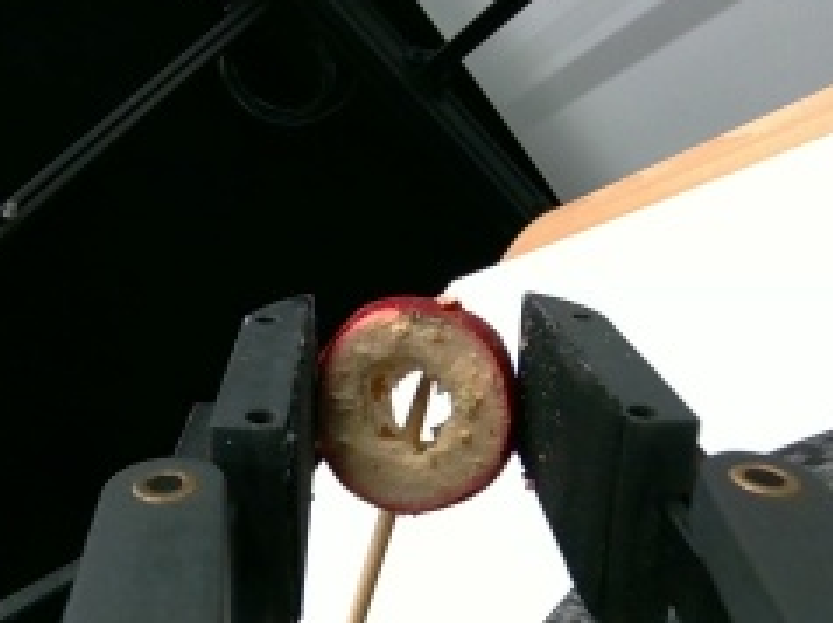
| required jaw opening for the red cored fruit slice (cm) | 2.3 |
